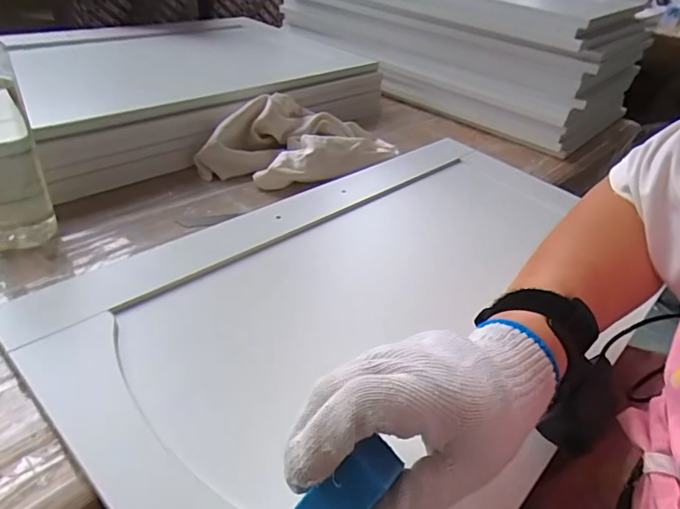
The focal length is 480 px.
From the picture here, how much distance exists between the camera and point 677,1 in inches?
76.50

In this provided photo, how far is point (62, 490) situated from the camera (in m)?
0.261

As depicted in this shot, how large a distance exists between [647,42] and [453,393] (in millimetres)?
885

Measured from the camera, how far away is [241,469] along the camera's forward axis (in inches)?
10.87

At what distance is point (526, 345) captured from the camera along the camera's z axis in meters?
0.262

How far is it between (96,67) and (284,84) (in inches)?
13.34

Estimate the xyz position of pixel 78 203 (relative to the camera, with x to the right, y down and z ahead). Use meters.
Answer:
(-0.263, -0.051, 0.492)

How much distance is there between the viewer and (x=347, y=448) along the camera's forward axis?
0.654 feet

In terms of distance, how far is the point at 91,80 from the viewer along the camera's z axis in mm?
789

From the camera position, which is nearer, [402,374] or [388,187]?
[402,374]

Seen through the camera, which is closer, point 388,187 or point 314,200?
point 314,200

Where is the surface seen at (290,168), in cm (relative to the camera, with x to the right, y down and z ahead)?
(-5.6, -9.7, 55.5)

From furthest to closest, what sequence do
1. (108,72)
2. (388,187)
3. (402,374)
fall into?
1. (108,72)
2. (388,187)
3. (402,374)

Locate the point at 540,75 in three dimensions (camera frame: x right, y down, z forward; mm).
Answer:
(286, -254, 694)

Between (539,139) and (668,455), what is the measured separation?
0.577m

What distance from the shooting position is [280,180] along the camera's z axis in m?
0.554

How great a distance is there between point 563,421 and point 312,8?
844 millimetres

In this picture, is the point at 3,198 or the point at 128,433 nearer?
the point at 128,433

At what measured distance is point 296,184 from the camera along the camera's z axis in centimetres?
56.5

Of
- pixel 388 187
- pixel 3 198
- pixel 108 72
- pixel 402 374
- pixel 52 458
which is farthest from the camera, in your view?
pixel 108 72

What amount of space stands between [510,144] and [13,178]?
25.56 inches

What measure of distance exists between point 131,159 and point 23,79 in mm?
357

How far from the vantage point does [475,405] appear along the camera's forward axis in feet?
0.708
